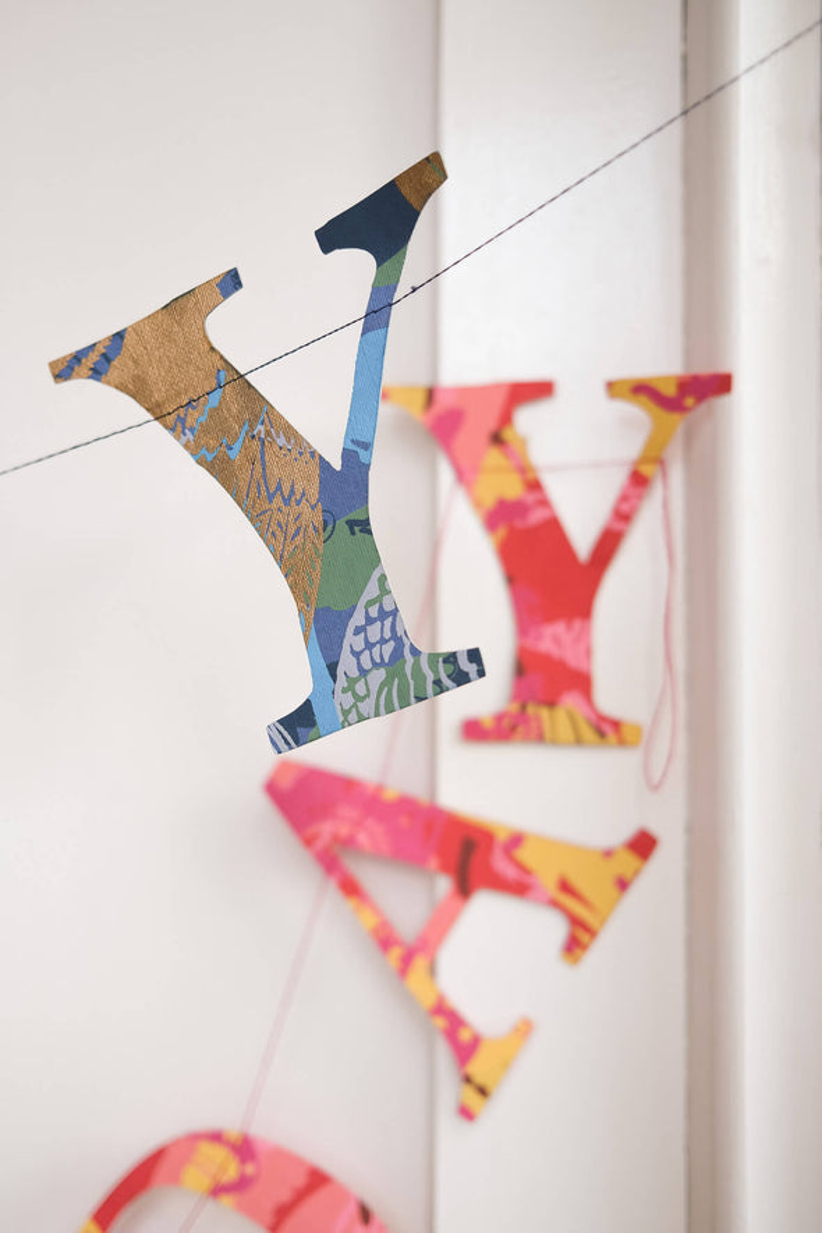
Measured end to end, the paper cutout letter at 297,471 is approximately 12 centimetres.
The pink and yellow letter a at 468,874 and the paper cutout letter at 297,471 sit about 19 centimetres from each other.
